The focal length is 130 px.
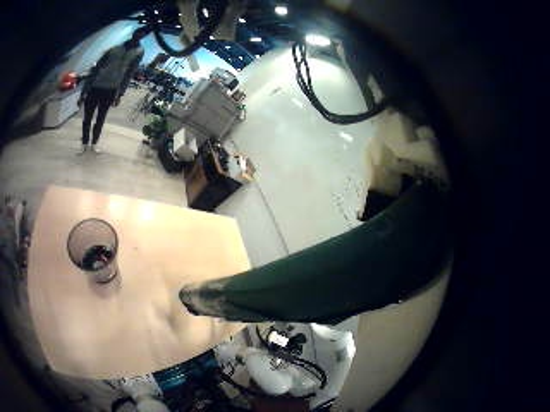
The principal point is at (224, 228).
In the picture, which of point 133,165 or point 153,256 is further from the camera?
point 133,165

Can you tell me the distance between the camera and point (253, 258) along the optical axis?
142.0cm

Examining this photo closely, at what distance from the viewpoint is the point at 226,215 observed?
1.808 metres

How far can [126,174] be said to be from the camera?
129.1cm

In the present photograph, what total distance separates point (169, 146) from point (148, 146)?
1.670ft

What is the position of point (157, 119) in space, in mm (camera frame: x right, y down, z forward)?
(-822, -1342, 1143)

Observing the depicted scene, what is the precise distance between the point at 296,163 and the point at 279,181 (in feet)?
0.857

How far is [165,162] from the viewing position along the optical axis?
1.722m

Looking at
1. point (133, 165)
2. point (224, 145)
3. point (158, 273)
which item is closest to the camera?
point (158, 273)

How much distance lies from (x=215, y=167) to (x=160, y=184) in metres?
0.806

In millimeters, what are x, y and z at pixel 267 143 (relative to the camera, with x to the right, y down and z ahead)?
(545, -1086, 1401)

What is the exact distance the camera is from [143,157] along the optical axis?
1585mm

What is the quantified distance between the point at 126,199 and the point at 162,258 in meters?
0.330

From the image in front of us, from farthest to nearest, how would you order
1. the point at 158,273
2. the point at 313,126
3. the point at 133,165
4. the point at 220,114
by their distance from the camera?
the point at 220,114 > the point at 133,165 > the point at 313,126 > the point at 158,273

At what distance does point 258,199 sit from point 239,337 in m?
1.688

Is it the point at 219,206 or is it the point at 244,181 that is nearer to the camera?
the point at 244,181

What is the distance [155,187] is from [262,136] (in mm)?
1591

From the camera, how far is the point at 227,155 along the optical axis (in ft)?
5.815

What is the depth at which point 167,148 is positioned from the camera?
1604 mm

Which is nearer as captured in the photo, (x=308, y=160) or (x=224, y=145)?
(x=308, y=160)

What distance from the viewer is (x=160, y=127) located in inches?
48.83

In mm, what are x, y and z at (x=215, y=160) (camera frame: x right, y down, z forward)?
(-106, -834, 1457)

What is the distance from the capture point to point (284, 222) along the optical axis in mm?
1204
